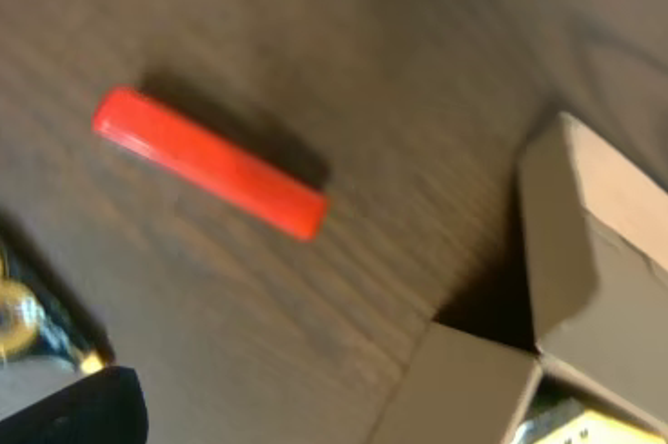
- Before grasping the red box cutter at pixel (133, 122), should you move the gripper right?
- no
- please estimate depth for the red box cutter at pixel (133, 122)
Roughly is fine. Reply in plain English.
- Roughly 9 in from the viewpoint.
